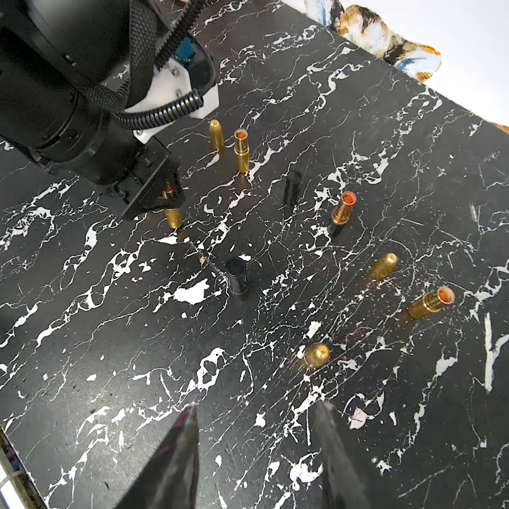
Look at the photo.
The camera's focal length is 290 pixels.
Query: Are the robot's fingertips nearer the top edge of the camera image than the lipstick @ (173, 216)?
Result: No.
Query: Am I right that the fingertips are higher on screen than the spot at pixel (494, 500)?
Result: Yes.
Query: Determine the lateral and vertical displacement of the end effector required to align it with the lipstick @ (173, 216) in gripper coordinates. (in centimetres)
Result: In the gripper's frame, pointing the fingers straight at the lipstick @ (173, 216) calls for a shift of 10.6 centimetres to the left and 2.3 centimetres down.
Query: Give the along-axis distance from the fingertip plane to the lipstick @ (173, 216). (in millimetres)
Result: 261 millimetres along the approach axis.
